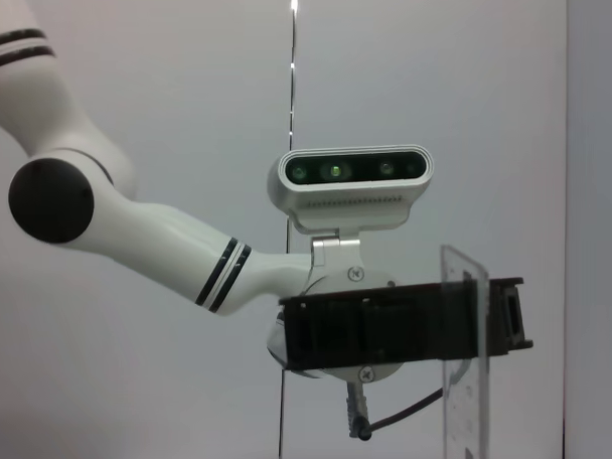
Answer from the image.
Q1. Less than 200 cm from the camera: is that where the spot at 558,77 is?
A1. Yes.

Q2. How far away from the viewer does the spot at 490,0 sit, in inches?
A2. Depth: 35.2 in.

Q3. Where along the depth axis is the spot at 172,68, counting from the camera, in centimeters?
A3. Roughly 82.0 cm from the viewpoint.

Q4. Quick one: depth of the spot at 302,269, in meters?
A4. The depth is 0.446 m.

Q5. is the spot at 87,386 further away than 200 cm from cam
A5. No.

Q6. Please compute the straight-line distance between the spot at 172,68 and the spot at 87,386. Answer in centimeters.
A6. Around 43.0 cm.

